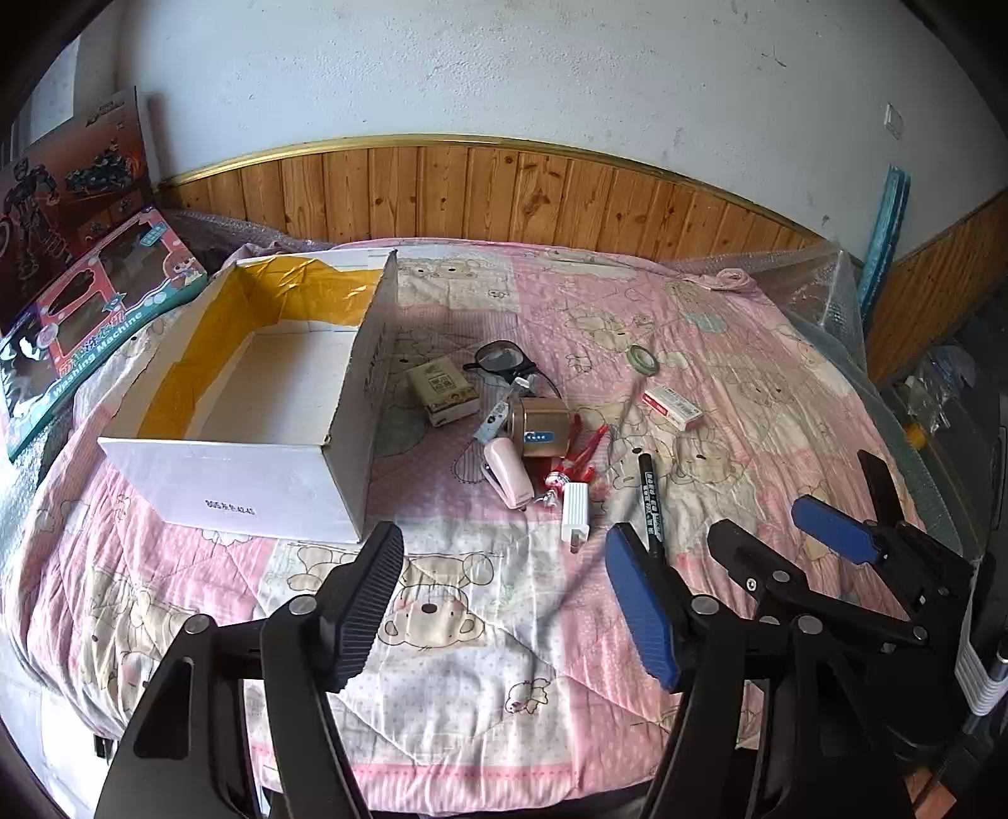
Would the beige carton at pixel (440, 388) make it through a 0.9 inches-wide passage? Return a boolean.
false

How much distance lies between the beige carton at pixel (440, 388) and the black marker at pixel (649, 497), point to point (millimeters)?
233 millimeters

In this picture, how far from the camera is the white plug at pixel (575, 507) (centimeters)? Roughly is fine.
31 centimeters

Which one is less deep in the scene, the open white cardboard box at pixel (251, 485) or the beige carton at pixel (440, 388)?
the open white cardboard box

